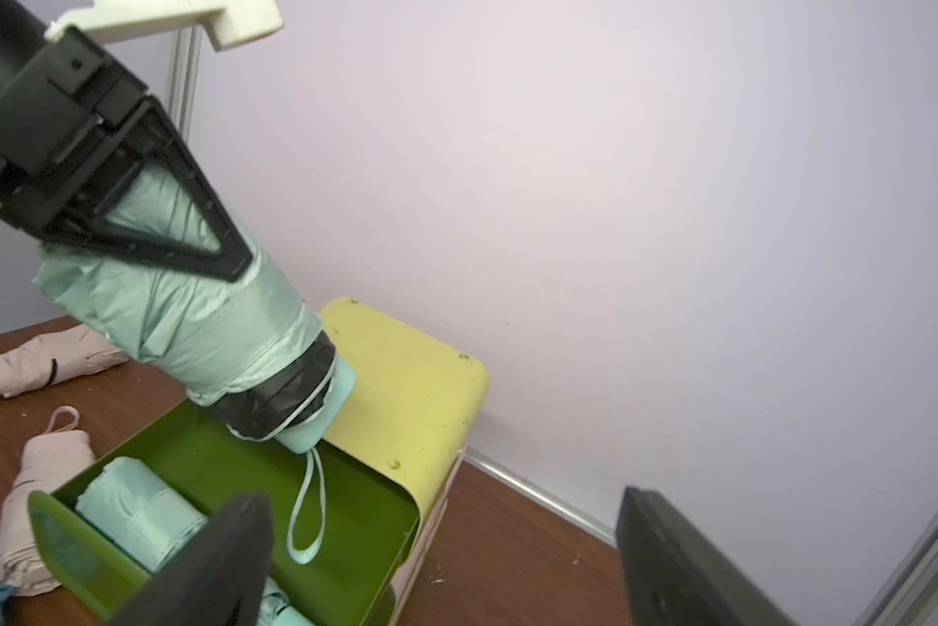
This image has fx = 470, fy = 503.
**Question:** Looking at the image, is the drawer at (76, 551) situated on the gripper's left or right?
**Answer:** left

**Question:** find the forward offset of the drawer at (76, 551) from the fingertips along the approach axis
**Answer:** approx. 10.3 centimeters

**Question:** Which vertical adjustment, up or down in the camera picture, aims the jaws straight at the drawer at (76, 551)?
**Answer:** down

